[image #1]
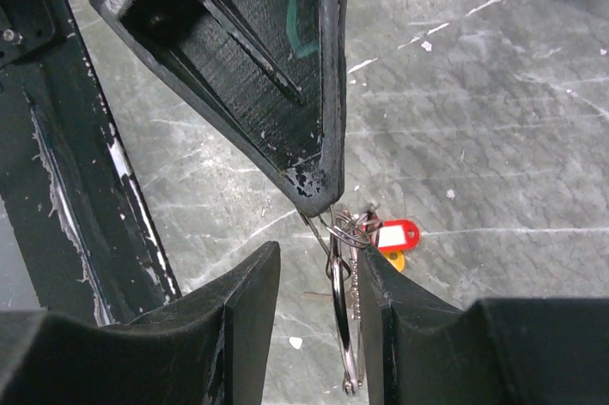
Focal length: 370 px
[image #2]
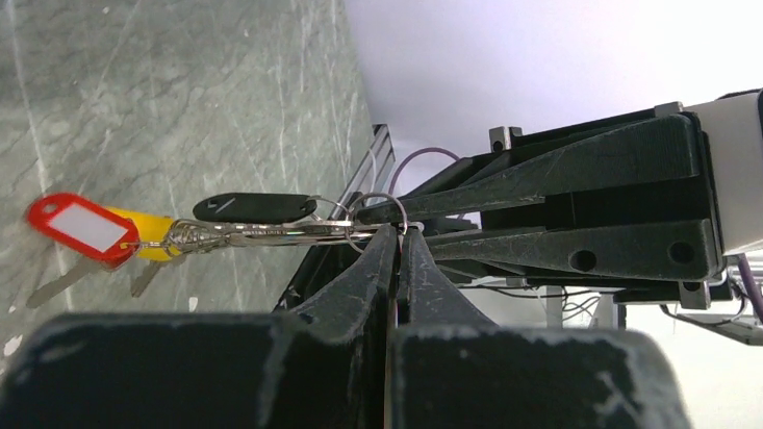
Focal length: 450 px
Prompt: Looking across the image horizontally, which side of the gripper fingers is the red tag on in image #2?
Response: left

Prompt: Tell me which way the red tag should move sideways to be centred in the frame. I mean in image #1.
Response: left

